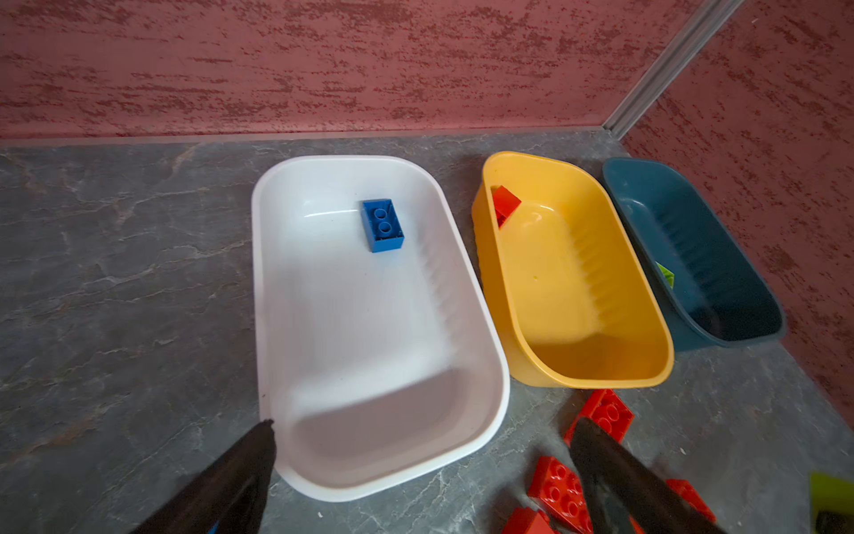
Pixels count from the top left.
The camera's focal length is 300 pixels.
Question: To make the centring error on the yellow tub near column 574, row 308 worse, should the camera be rotated left or right?
Answer: left

Question: Suppose the right side of the image were blacked out. Would the part of the yellow tub near column 574, row 308 be hidden?
Answer: yes

